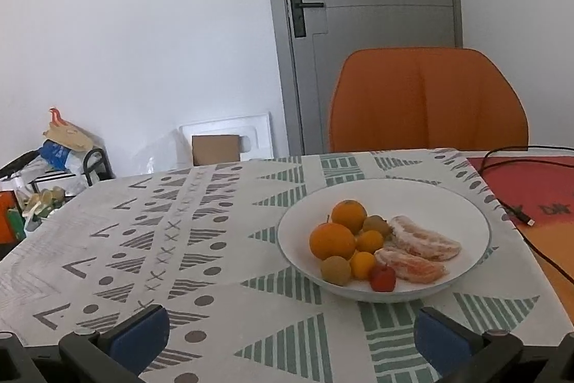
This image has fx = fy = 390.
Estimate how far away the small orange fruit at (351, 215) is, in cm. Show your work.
Actual size ≈ 3.5 cm
Edges: (335, 206), (363, 222)
Size in pixels = √((363 - 335)² + (222 - 206)²) = 32 px
Depth = focal length × actual size / size in pixels = 390 × 3.5 / 32 = 42.7 cm
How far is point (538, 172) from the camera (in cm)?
52.3
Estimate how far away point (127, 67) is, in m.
1.74
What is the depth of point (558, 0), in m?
0.78
